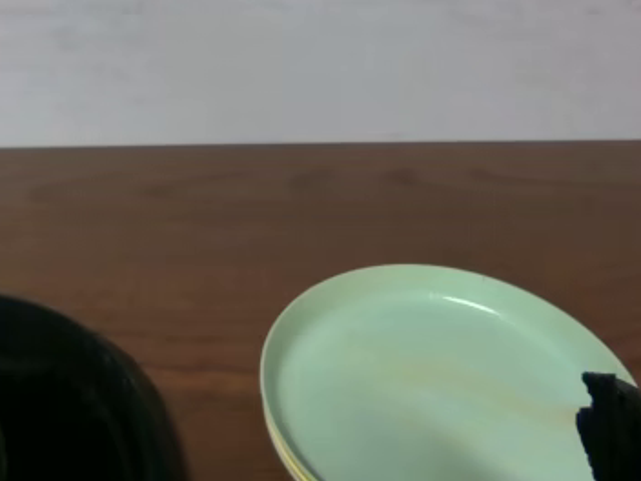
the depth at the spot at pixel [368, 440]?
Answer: The spot at pixel [368, 440] sits about 29.8 cm away.
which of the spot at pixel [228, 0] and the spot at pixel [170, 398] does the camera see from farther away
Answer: The spot at pixel [228, 0] is the more distant one.
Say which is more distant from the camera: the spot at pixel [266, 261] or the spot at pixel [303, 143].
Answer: It's the spot at pixel [303, 143].
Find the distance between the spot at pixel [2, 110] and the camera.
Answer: Close to 57.0 cm.
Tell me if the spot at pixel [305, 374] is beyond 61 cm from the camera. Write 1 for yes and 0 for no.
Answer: 0
